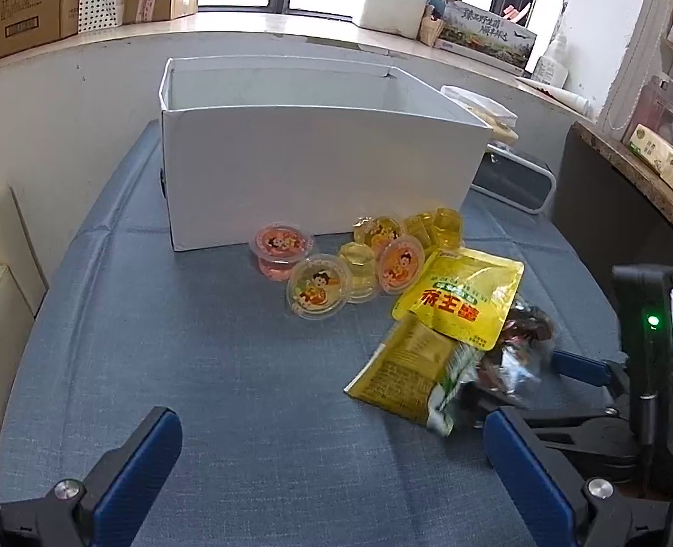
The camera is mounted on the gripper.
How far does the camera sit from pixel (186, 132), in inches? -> 8.5 in.
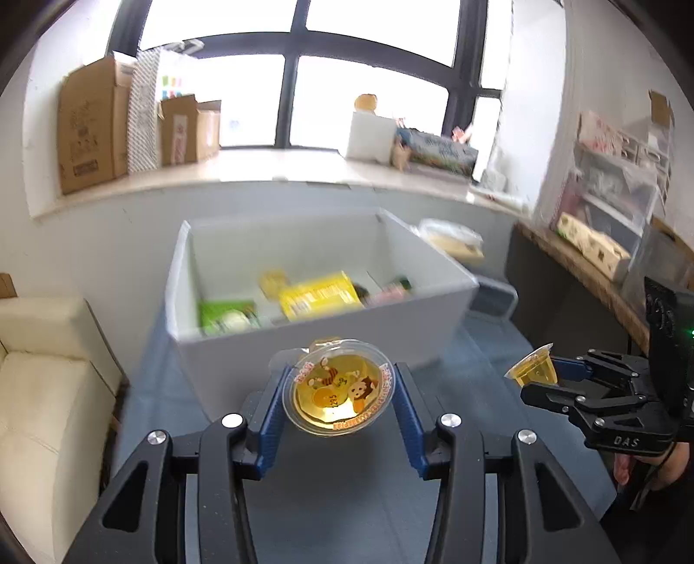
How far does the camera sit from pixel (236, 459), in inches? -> 2.5 in.
